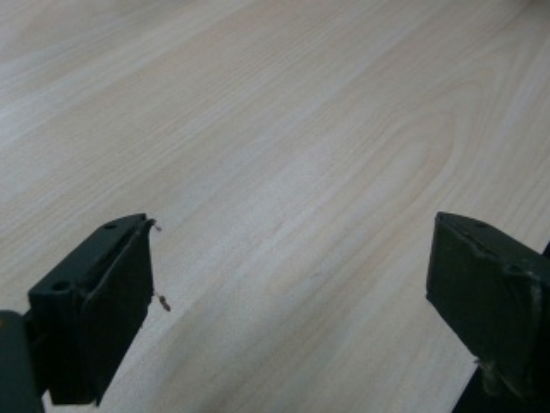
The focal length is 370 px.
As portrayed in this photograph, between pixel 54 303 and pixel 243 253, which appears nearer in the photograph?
pixel 54 303

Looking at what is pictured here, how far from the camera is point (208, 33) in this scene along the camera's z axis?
0.650 ft

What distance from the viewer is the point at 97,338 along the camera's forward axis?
67 millimetres

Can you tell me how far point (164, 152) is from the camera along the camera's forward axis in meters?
0.155

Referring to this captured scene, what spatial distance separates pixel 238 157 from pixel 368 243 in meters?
0.063

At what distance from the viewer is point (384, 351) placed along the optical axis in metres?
0.121

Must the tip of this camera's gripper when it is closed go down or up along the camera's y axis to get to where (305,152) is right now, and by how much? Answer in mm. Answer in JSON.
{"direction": "up", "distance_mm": 31}

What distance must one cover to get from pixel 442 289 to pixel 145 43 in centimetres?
18.0

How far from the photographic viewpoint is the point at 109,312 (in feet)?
0.236

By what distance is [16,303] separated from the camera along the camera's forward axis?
0.391 ft

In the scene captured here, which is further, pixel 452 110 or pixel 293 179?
pixel 452 110

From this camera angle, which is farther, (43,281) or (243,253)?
(243,253)

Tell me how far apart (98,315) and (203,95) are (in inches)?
5.08

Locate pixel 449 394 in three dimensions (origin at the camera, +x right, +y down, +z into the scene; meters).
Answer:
(0.054, 0.058, 0.117)

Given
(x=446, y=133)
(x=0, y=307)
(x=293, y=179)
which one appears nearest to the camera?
(x=0, y=307)

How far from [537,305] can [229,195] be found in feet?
0.346

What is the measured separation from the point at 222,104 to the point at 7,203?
97mm

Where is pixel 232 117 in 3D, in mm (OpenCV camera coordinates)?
(-19, -40, 168)

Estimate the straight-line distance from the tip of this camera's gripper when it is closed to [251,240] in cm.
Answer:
2.6

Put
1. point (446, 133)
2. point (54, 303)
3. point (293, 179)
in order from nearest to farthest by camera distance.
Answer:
point (54, 303)
point (293, 179)
point (446, 133)

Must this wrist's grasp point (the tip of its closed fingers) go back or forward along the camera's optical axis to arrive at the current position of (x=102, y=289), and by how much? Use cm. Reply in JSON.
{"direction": "back", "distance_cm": 4.5}

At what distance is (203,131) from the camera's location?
0.533 feet

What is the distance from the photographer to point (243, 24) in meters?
0.204

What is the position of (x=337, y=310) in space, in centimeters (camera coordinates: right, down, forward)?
(2.1, 3.5, 12.7)

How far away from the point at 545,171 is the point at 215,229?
14.7 cm

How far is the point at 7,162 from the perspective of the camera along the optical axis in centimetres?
14.7

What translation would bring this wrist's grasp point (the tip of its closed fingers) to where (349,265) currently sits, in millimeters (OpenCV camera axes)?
(21, 14, 20)
